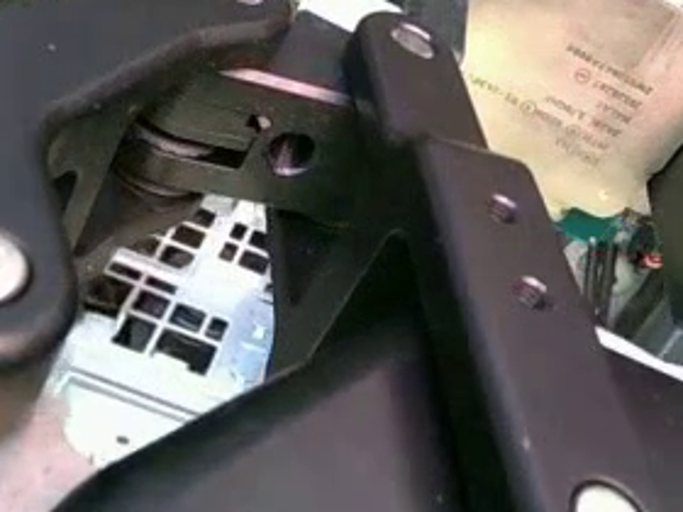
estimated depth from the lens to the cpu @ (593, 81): 14.4 cm
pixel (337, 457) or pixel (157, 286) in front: pixel (337, 457)
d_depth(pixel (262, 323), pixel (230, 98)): 26.0 cm
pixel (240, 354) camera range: 34.8 cm
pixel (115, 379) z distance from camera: 33.6 cm
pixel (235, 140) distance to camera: 10.7 cm
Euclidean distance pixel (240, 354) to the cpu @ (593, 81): 22.5 cm
